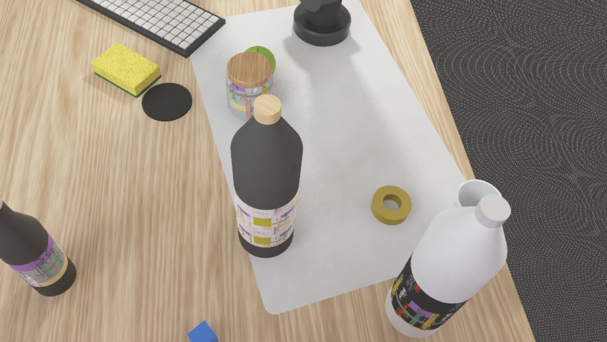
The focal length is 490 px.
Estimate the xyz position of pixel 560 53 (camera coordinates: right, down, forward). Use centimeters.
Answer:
(126.2, -57.7, 242.5)

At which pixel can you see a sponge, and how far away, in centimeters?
(127, 70), 92.3 centimeters

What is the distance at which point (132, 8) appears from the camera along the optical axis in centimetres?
103.5

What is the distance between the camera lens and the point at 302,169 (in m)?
0.86

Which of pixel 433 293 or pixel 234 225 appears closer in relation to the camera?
pixel 433 293

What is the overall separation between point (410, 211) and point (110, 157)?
1.693 ft

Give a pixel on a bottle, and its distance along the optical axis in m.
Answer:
(448,266), 0.525 m

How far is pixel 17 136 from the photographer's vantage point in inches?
33.94

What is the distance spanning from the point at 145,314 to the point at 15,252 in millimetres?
197

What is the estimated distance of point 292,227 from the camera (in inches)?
29.22

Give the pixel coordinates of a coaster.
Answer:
(166, 102)

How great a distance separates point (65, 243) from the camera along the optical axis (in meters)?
0.76

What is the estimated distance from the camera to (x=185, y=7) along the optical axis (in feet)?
3.44

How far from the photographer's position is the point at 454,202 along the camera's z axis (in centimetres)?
75.6

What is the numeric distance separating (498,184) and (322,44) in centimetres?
124.1

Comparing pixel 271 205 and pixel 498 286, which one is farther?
pixel 498 286

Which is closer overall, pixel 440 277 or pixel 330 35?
pixel 440 277

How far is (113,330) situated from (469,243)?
0.50m

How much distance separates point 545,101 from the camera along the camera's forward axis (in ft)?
7.35

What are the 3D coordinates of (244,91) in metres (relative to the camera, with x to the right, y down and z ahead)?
(-0.101, -0.135, 0.842)
